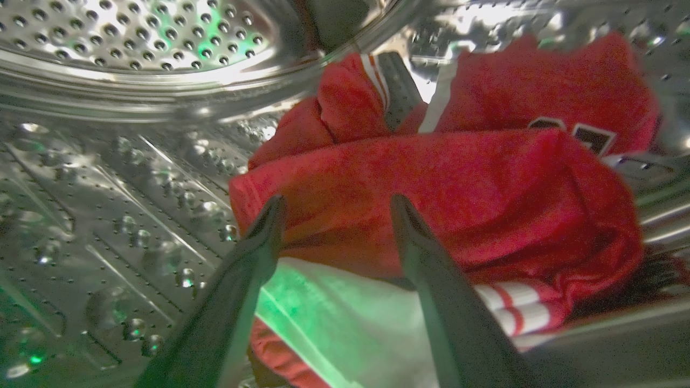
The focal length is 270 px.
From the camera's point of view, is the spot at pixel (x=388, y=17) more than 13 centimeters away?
yep
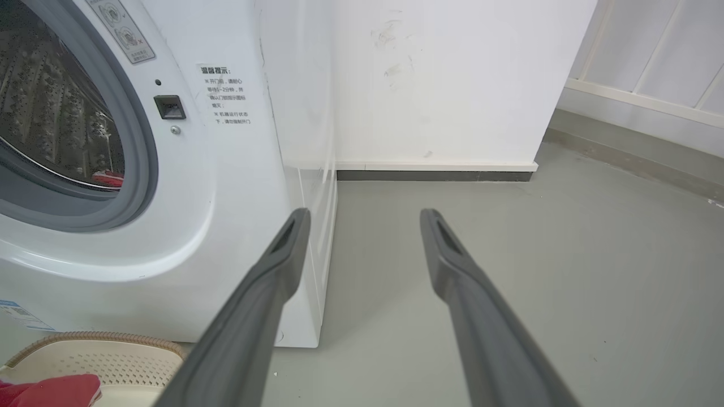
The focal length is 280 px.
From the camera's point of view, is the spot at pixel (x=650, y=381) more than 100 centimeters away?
nope
